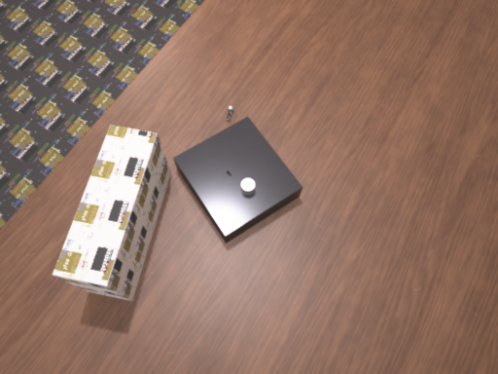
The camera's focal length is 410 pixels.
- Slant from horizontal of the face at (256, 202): 0 deg
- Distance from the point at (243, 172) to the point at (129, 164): 7.9in
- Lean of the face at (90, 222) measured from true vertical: 90 deg
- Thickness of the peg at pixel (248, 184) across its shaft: 0.9in
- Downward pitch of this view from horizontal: 67 deg
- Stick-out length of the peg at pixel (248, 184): 0.8in
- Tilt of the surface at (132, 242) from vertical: 0 deg
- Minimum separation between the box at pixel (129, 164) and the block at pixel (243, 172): 0.5in
